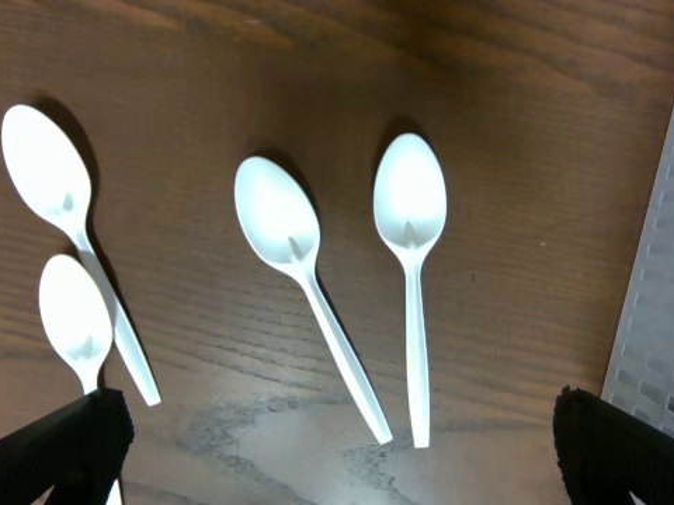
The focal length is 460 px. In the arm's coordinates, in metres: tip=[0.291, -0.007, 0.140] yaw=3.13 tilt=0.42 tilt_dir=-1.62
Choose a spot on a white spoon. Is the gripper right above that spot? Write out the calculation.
White spoon: at (72, 303)
Going straight down, the gripper lands at: (329, 306)
Offset right in the picture: about -0.134 m
Offset up in the picture: about 0.002 m
Picture right, in the arm's axes = (cos(yaw), sin(yaw)) = (cos(3.13), sin(3.13)) = (-1.000, 0.012)
Picture up, in the arm's axes = (-sin(yaw), cos(yaw)) = (-0.012, -1.000)
Move = offset right * picture right + offset up * picture up = -0.134 * (-1.000, 0.012) + 0.002 * (-0.012, -1.000) = (0.134, -0.004) m
Target = tip + move = (0.291, -0.007) + (0.134, -0.004) = (0.425, -0.011) m
Distance to move = sqrt(0.134^2 + (-0.004)^2) = 0.134 m
Lined up (within 0.02 m)? 0.134 >= 0.02, so no
